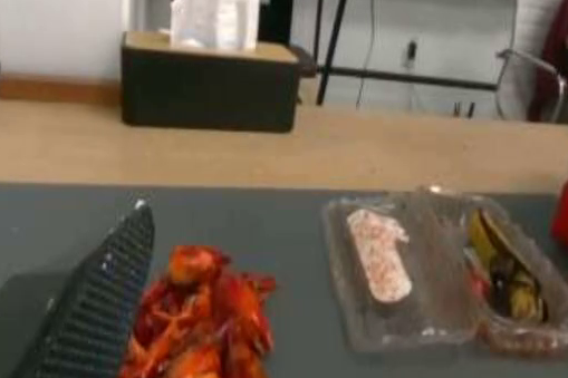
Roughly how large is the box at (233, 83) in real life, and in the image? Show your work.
True span: about 22.5 cm
Opposite edges: (121, 77), (298, 87)
Span in pixels = sqrt((298 - 121)^2 + (87 - 77)^2) = 177 px
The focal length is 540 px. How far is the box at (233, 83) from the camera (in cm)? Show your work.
Depth = focal length * true span / span in pixels = 540 * 22.5 / 177 = 68.6 cm
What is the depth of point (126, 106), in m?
0.676
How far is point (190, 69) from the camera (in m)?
0.684
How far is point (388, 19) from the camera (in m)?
3.009
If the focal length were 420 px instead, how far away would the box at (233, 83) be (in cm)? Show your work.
Depth = focal length * true span / span in pixels = 420 * 22.5 / 177 = 53.4 cm
